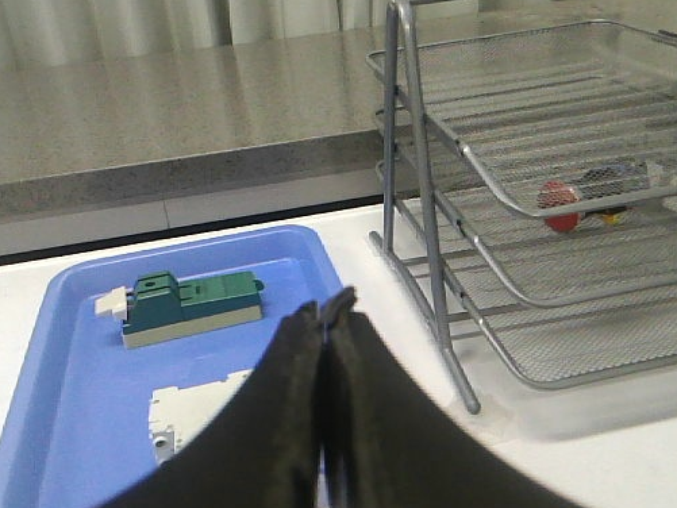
Of pixel [93, 384] and pixel [103, 206], which sits deeper in the scene?

pixel [103, 206]

How much is the distance from pixel [660, 41] to pixel [103, 206] (meters)? Leave out the unit.

0.576

In this picture, how far from the camera is pixel [220, 185] (meters)? Leave out the unit.

0.736

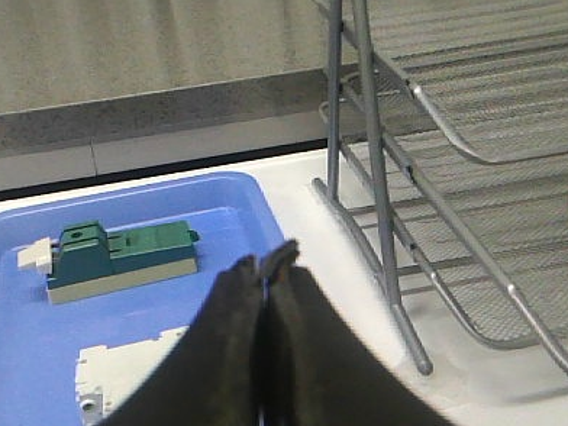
Of pixel [35, 115] and pixel [131, 362], which sits deeper in the scene?

pixel [35, 115]

How much is the distance from pixel [245, 384] to pixel [131, 362] (meters)? Leave out the unit.

0.382

In this picture, how far from the camera is pixel [354, 218] (meters)? Leave out the unit.

0.623

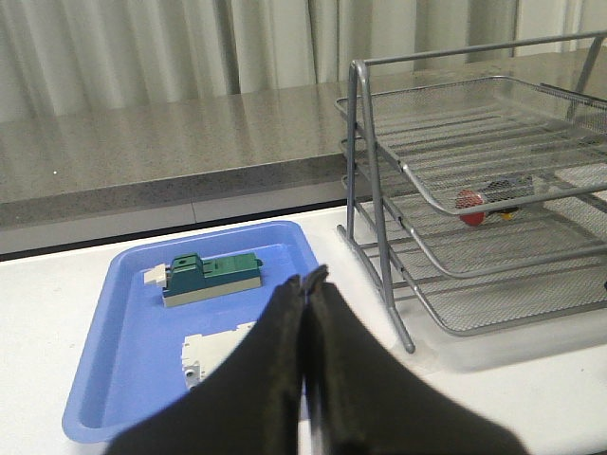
Of pixel [307, 63] and pixel [249, 160], which sits deeper in the scene?

pixel [307, 63]

How much is the distance from pixel [566, 17] to pixel [249, 160] (meters)? Leave out the unit.

1.062

In this picture, how far from the camera is pixel [117, 379] (meters)? Leave out the unit.

0.462

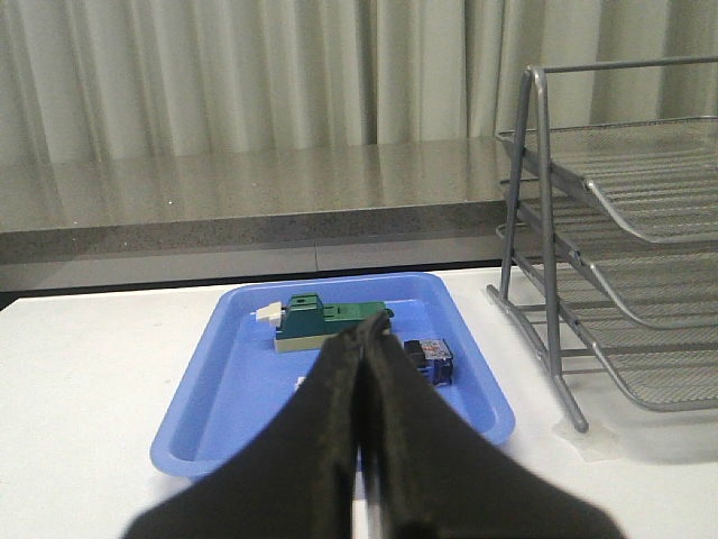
Of pixel [168, 409] and pixel [24, 57], which sits deeper in the scene?

pixel [24, 57]

How much is the distance from pixel [561, 432] to pixel [127, 370] (meters)? Leave out the unit.

0.412

In this picture, how far from the camera is pixel [332, 317] (meters)? Leave out the unit.

0.562

